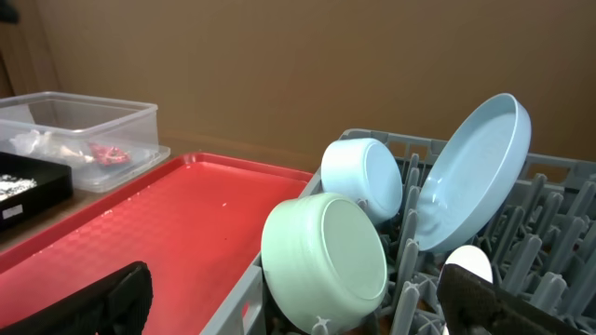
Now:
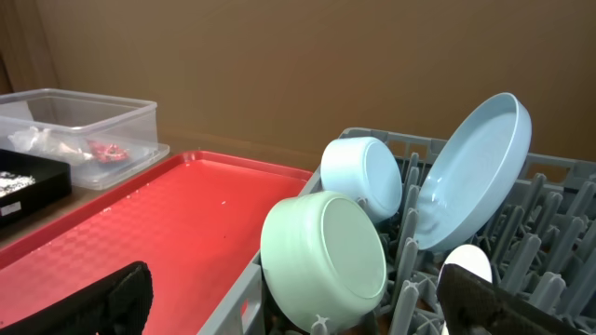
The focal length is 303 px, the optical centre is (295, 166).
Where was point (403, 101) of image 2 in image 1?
[403, 103]
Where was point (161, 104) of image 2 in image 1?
[161, 106]
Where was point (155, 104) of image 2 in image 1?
[155, 107]
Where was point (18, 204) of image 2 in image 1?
[19, 207]
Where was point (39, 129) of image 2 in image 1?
[40, 132]
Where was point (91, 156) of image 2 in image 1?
[92, 159]
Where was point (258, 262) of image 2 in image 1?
[259, 264]
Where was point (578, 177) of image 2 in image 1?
[579, 177]
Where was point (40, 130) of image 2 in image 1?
[41, 133]
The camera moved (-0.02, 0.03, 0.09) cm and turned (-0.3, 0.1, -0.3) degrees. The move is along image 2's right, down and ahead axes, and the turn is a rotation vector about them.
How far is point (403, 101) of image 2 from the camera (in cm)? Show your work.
Match in image 1: (403, 103)
Lens distortion: small
With the camera's turn undone = (403, 103) rotated by (0.3, -0.1, 0.3) degrees = (403, 102)
Shift in y = 102 − 101 = 1 px, too small to triangulate
Estimated depth ≈ 56.5 cm
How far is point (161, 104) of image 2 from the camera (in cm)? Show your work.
Match in image 1: (161, 106)
Lens distortion: small
With the camera's turn undone = (161, 106) rotated by (0.3, -0.1, 0.3) degrees = (161, 104)
Shift in x = 161 − 161 = 0 px, too small to triangulate
Estimated depth ≈ 77.1 cm
